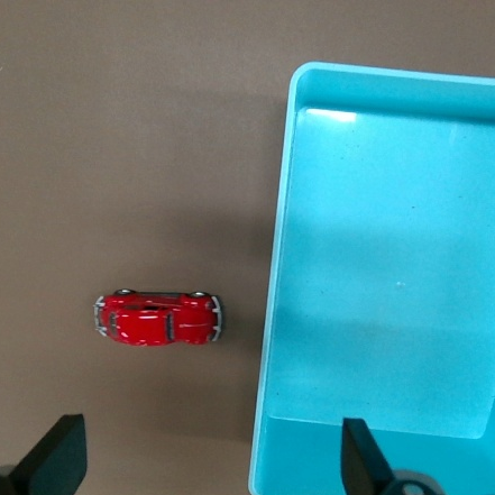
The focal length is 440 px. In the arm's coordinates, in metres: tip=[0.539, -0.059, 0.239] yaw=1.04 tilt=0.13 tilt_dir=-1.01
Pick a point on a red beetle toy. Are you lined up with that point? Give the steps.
Red beetle toy: pixel (159, 320)
Where the gripper would land: (246, 276)
Gap right in the picture ~ -0.075 m
Gap up in the picture ~ -0.031 m
Picture right, in the arm's axes = (cos(yaw), sin(yaw)) = (cos(1.04), sin(1.04)) = (0.506, 0.862)
Picture up, in the arm's axes = (-sin(yaw), cos(yaw)) = (-0.862, 0.506)
Move = gap right * picture right + gap up * picture up = -0.075 * (0.506, 0.862) + (-0.031) * (-0.862, 0.506) = (-0.011, -0.080) m
New position = tip + move = (0.539, -0.059) + (-0.011, -0.080) = (0.528, -0.139) m
Distance to move = sqrt((-0.011)**2 + (-0.080)**2) = 0.081 m
Lined up (within 0.02 m)? 0.081 >= 0.02, so no
